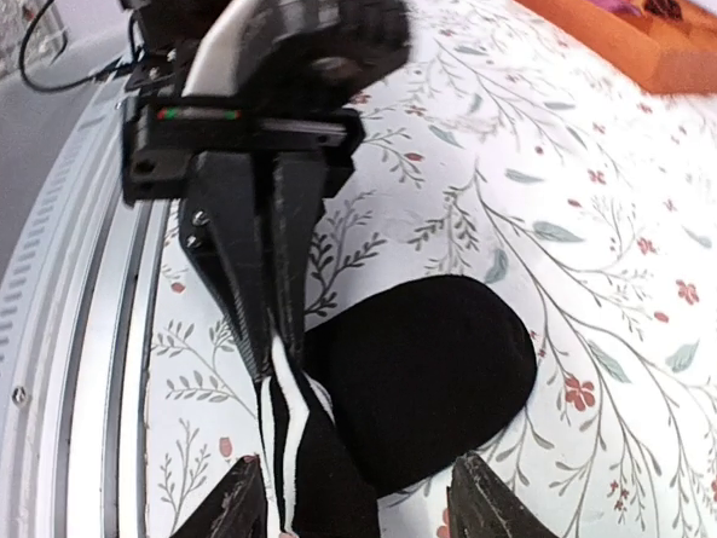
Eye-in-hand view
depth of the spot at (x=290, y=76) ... 10 cm
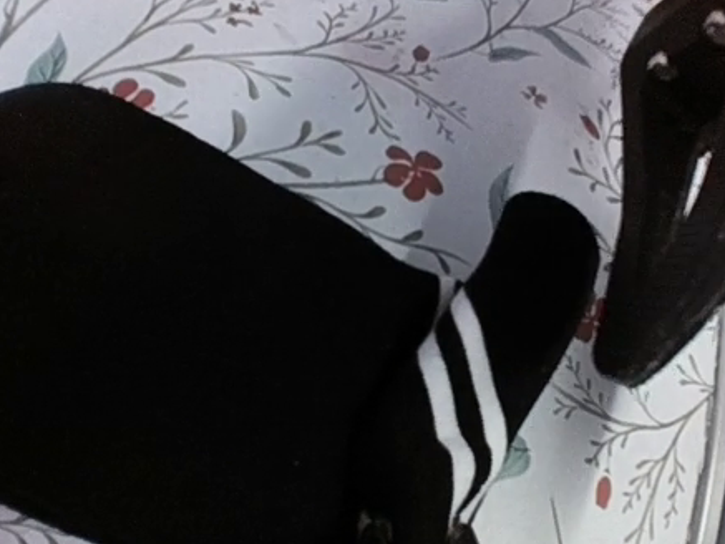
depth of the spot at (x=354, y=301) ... 11 cm
